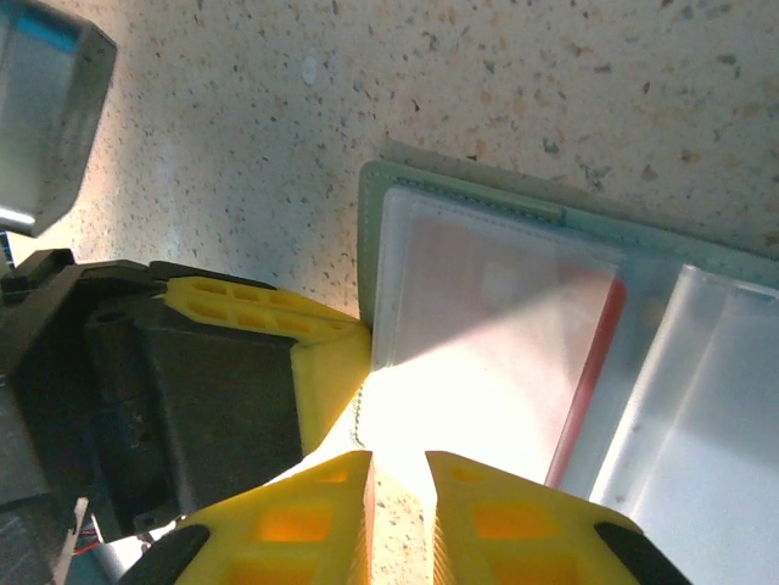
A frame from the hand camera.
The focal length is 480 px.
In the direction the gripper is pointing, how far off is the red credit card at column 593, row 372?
approx. 17mm
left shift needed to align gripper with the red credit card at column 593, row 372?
no
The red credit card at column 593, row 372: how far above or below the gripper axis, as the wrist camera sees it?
12mm up
